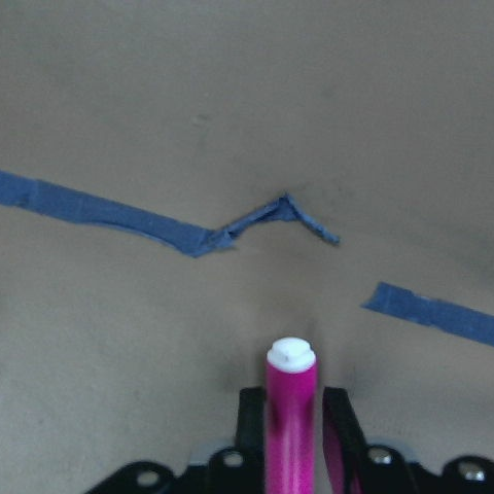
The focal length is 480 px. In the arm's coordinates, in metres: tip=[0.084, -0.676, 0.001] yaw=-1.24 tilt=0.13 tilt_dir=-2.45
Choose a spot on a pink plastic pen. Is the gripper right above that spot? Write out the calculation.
Pink plastic pen: at (292, 453)
Spot straight below the gripper: (294, 422)
Error right in the image ≈ -0.002 m
Error up in the image ≈ -0.002 m
Image right, in the arm's axes = (cos(yaw), sin(yaw)) = (cos(-1.24), sin(-1.24)) = (0.325, -0.946)
Image up, in the arm's axes = (-sin(yaw), cos(yaw)) = (0.946, 0.325)
Move = error right · image right + error up · image up = -0.002 · (0.325, -0.946) + (-0.002) · (0.946, 0.325) = (-0.003, 0.001) m
Target = tip + move = (0.084, -0.676) + (-0.003, 0.001) = (0.081, -0.675) m
Distance to move = √((-0.003)² + 0.001²) = 0.003 m
Lined up (within 0.02 m)? 0.003 < 0.02, so yes
